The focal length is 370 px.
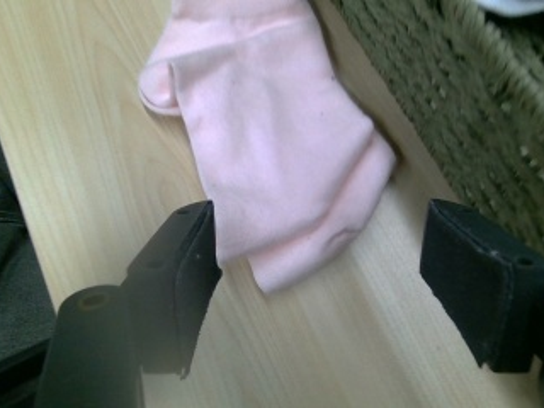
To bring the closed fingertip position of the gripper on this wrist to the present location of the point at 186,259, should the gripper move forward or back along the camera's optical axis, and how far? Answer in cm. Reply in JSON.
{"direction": "back", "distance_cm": 3.5}

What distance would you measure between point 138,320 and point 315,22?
6.89 inches

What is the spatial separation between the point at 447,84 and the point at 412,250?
7.4cm

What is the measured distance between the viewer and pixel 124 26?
21.2cm

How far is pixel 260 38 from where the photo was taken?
19.2 centimetres

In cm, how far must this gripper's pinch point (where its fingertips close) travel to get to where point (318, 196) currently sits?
5.0

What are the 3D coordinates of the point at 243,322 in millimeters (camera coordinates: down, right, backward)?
(54, -13, -170)

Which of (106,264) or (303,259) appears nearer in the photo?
(303,259)

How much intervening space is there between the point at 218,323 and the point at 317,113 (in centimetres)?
10.9

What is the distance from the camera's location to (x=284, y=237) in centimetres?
15.7

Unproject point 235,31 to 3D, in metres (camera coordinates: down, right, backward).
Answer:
(-0.093, -0.019, -0.199)

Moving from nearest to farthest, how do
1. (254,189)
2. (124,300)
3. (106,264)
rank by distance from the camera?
(124,300) < (254,189) < (106,264)

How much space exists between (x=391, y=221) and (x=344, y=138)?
0.045 meters

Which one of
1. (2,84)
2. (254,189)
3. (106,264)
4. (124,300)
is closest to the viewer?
(124,300)

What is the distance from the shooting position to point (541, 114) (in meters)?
0.097

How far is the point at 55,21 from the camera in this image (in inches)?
8.62

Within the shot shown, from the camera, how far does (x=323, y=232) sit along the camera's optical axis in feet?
0.523

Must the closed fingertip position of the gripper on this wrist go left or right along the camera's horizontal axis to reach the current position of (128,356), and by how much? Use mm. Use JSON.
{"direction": "left", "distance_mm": 35}

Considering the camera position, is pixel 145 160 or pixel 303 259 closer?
pixel 303 259

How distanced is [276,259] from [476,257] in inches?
3.82

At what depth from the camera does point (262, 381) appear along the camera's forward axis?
0.536 ft

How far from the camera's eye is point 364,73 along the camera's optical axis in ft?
0.610

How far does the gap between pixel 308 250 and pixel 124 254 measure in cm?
9.1

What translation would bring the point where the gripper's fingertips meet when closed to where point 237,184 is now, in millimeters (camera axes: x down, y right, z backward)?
(-15, -28, -46)

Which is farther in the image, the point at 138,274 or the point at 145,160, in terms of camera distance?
the point at 145,160

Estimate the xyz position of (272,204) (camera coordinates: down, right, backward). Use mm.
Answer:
(0, 1, -157)

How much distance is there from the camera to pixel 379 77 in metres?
0.184
